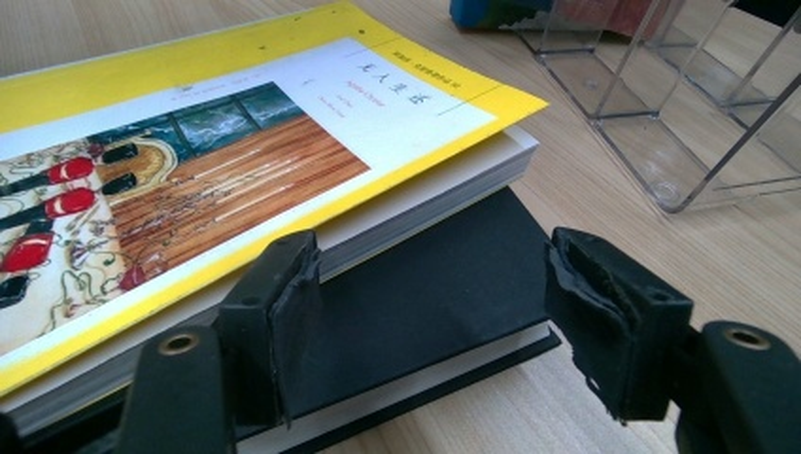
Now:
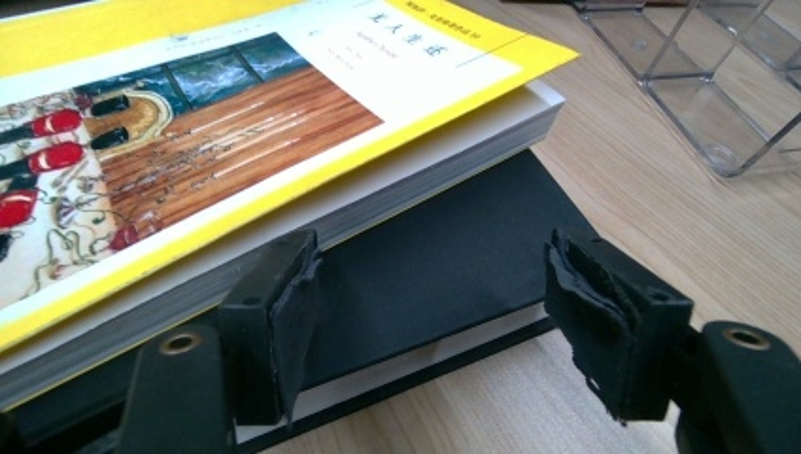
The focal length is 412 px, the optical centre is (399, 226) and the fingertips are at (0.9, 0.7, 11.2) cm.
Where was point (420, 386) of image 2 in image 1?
[409, 413]
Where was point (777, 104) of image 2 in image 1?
[718, 140]
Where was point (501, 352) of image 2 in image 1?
[485, 380]
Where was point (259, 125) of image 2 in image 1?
[257, 171]
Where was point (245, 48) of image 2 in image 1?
[244, 97]
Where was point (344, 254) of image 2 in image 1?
[335, 288]
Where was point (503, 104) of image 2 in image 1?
[480, 149]
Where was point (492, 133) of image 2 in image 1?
[471, 175]
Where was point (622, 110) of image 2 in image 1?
[574, 149]
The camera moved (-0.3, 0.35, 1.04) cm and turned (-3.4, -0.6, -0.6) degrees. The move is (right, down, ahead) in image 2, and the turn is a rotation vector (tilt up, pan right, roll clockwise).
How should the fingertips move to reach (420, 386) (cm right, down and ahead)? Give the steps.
Match in image 1: (409, 413)
Lens distortion: small
With the camera's turn undone = (409, 413) rotated by (3.4, 0.6, 0.6) degrees = (411, 384)
Shift in x = 411 − 420 = -9 px, too small to triangulate
Depth by eye ≈ 13.7 cm
Right of the camera = (x − centre x) × depth ÷ focal length = (420 − 399) × 13.7 ÷ 412 = 0.7 cm
Down from the camera = (y − centre y) × depth ÷ focal length = (386 − 226) × 13.7 ÷ 412 = 5.3 cm
From the fingertips = (right, down, depth) − fingertips = (0.7, 5.3, 13.7) − (0.9, 0.7, 11.2) = (-0.2, 4.6, 2.5) cm
Would closing now pinch that exact spot? no
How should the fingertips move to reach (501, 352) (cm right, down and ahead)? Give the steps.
Match in image 1: (485, 380)
Lens distortion: small
With the camera's turn undone = (485, 380) rotated by (3.4, 0.6, 0.6) degrees = (486, 354)
Shift in x = 486 − 501 = -15 px
Pixels from centre = 486 − 399 = 87 px
Depth = (focal length × move right − pixels from centre × move ahead) ÷ shift = (412 × (-0.3) − 87 × 1.04) ÷ (-15) = (-123.6 − 90.48) ÷ (-15) = -214.08 ÷ (-15) = 14.3 cm
Right of the camera = (x − centre x) × depth ÷ focal length = (501 − 399) × 14.3 ÷ 412 = 3.5 cm
Down from the camera = (y − centre y) × depth ÷ focal length = (352 − 226) × 14.3 ÷ 412 = 4.4 cm
From the fingertips = (right, down, depth) − fingertips = (3.5, 4.4, 14.3) − (0.9, 0.7, 11.2) = (2.6, 3.7, 3.1) cm
Would closing now pinch that exact spot? no
